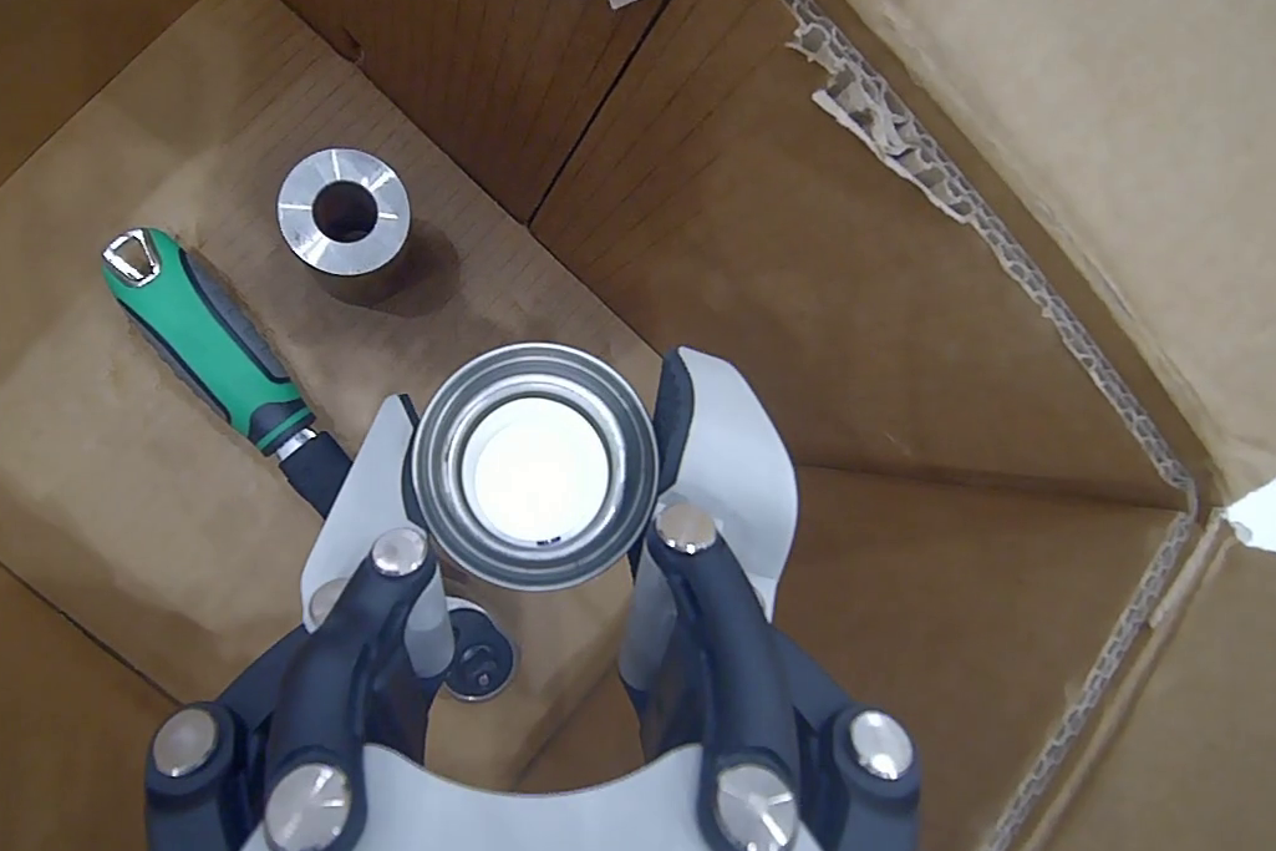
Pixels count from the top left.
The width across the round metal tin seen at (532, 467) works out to 4 cm.
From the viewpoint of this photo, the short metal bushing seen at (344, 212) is 19 cm away.
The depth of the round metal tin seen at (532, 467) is 9 cm.
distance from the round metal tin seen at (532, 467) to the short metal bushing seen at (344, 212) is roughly 13 cm
